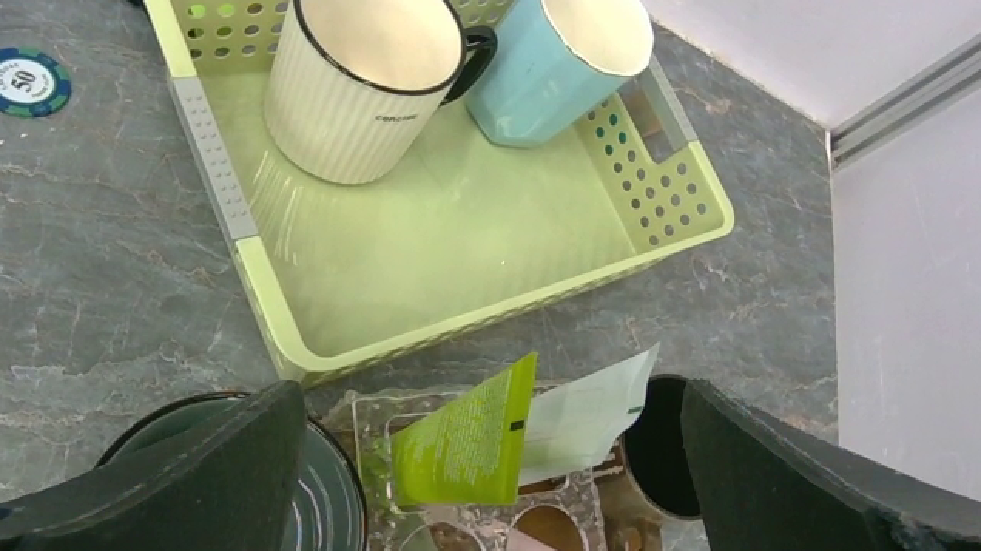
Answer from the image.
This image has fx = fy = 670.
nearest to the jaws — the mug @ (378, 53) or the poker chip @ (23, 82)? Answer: the mug
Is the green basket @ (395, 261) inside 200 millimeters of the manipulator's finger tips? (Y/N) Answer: N
